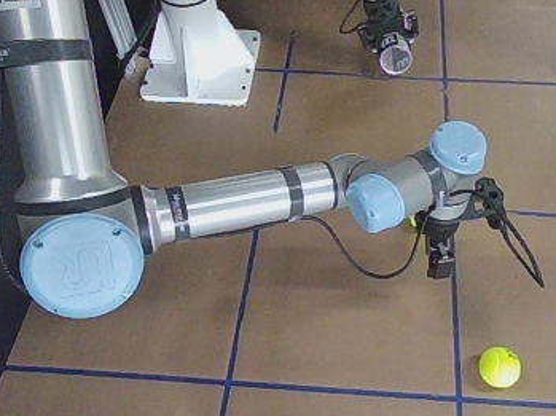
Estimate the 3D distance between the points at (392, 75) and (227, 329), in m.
0.753
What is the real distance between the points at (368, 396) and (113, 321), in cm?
48.8
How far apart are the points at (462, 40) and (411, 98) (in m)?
0.265
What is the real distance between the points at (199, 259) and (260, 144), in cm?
32.0
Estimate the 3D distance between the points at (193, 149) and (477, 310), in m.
0.712
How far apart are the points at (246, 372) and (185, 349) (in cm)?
12.0
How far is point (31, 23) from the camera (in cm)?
56.0
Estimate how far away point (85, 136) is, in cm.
60.2
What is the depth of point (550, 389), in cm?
101.4
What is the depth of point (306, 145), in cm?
133.8
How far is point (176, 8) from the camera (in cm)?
129.3
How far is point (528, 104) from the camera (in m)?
1.410
